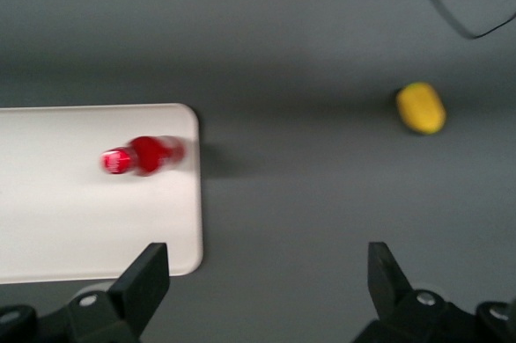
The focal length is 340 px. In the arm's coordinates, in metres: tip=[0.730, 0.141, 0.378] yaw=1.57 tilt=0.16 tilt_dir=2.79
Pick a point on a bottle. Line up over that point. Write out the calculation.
Bottle: pixel (145, 154)
Spot straight below the gripper: (268, 172)
Offset right in the image ~ -0.143 m
Offset up in the image ~ 0.037 m
Image right, in the arm's axes = (cos(yaw), sin(yaw)) = (cos(1.57), sin(1.57)) = (0.001, 1.000)
Image up, in the arm's axes = (-sin(yaw), cos(yaw)) = (-1.000, 0.001)
Move = offset right * image right + offset up * image up = -0.143 * (0.001, 1.000) + 0.037 * (-1.000, 0.001) = (-0.037, -0.143) m
New position = tip + move = (0.730, 0.141) + (-0.037, -0.143) = (0.693, -0.002) m
Distance to move = sqrt((-0.037)**2 + (-0.143)**2) = 0.148 m
Already lined up (within 0.02 m)? 0.148 >= 0.02, so no
